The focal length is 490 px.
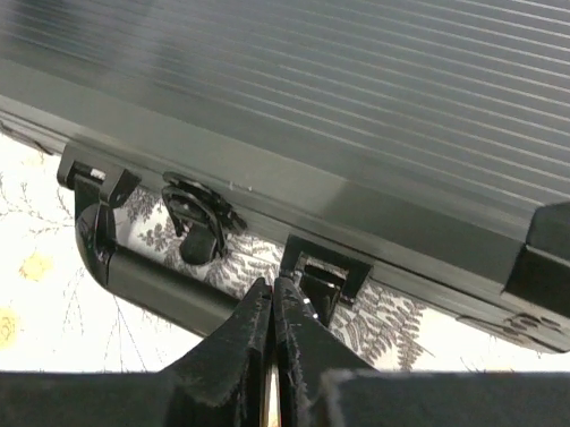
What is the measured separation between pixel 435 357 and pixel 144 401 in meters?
0.216

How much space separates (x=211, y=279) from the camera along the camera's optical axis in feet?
0.836

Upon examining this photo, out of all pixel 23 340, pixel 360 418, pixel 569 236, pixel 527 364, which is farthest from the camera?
pixel 23 340

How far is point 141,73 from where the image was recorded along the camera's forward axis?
0.181 metres

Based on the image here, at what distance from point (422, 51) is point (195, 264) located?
0.427 feet

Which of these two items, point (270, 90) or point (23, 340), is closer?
point (270, 90)

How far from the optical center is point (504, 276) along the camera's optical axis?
0.144 m

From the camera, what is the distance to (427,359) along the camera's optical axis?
0.740ft

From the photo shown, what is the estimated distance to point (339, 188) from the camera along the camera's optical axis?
155 millimetres

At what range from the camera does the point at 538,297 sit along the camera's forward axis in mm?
142

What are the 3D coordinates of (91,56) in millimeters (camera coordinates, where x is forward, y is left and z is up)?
(187, 74, 60)

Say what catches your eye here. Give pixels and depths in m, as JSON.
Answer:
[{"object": "handle", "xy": [154, 281], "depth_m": 0.234}]

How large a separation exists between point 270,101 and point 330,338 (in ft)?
0.318

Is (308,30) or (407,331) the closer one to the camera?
(308,30)

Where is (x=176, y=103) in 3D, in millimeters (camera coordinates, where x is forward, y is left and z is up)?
(174, 39, 39)

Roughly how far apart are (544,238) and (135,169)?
16.2 cm

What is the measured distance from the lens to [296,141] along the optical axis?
16.2 centimetres

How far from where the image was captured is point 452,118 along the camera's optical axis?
0.511 feet
